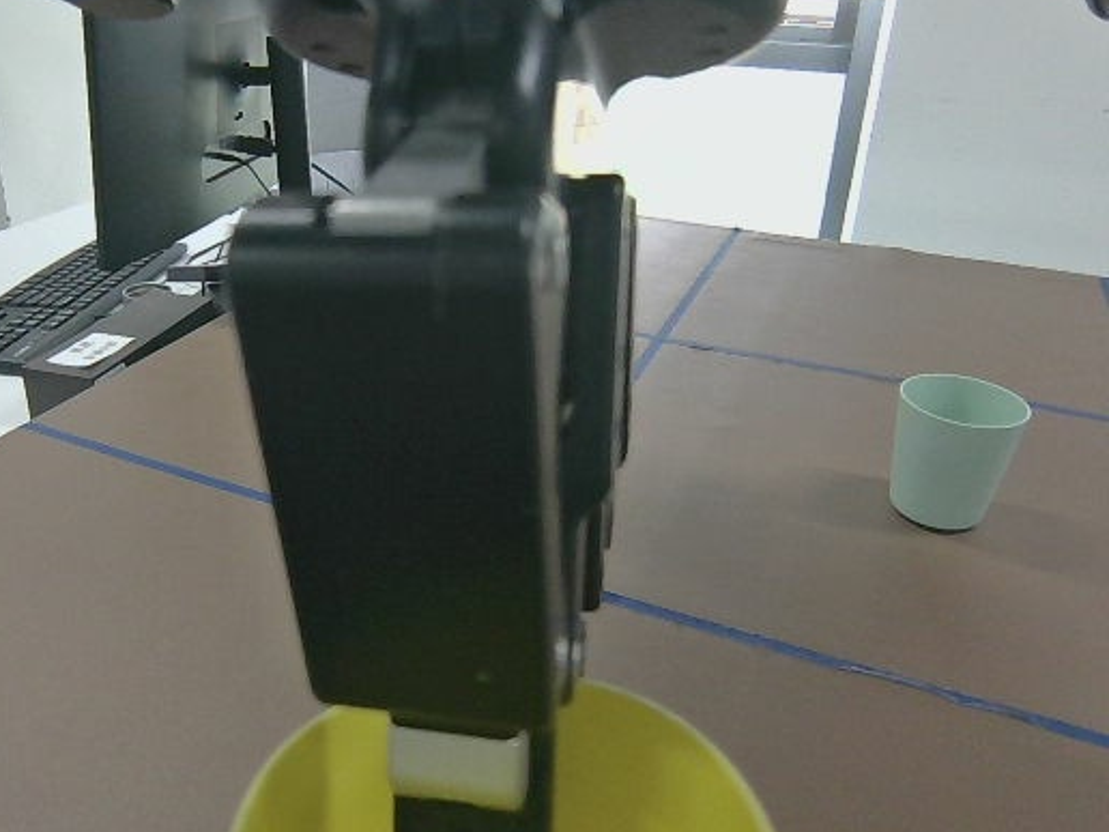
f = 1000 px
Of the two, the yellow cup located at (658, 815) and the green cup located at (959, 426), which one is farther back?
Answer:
green cup
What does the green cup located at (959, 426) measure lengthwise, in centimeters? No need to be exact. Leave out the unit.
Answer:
10
